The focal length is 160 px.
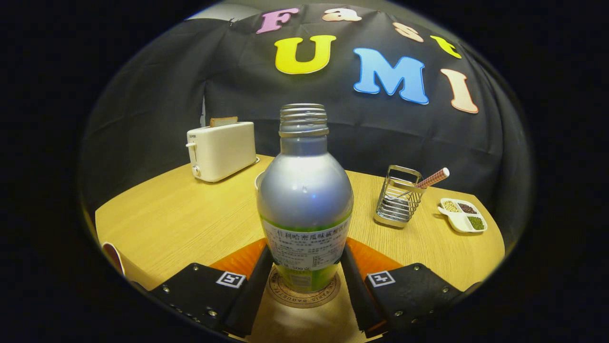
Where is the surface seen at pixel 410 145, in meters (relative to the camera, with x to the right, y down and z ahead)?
(0.396, -0.144, 0.500)

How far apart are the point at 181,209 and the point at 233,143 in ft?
0.873

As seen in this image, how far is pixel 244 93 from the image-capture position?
2.189 feet

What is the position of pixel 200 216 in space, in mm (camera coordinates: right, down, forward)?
(-230, 94, 262)

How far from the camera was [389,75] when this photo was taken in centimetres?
42.5

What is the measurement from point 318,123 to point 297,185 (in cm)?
4.0

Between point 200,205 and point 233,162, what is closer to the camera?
point 200,205

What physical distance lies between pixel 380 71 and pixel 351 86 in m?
0.157

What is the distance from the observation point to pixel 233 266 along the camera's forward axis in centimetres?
8.4

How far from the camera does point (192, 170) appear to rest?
38.3cm

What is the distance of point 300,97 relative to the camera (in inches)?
23.33

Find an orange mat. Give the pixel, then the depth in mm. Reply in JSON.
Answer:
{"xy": [237, 259], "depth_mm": 92}

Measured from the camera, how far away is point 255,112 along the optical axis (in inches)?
27.22

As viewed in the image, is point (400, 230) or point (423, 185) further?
point (400, 230)

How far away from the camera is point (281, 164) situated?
0.086m

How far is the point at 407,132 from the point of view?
48.8 centimetres

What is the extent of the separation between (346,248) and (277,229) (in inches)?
2.77

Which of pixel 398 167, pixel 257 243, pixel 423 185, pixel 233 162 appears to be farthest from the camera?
pixel 233 162
